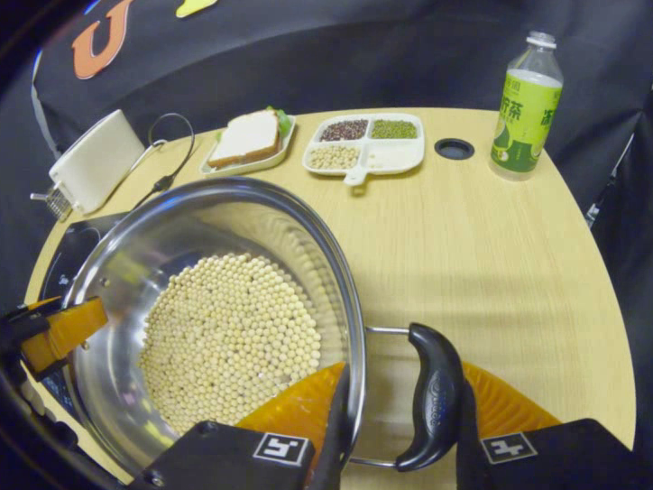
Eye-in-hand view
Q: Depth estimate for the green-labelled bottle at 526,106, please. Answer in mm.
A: 212 mm
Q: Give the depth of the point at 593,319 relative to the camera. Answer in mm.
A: 168 mm
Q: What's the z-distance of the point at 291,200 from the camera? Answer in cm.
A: 18 cm
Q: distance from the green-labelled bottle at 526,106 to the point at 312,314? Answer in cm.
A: 30 cm
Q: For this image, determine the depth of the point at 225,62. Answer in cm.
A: 51 cm
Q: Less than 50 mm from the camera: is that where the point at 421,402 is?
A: no
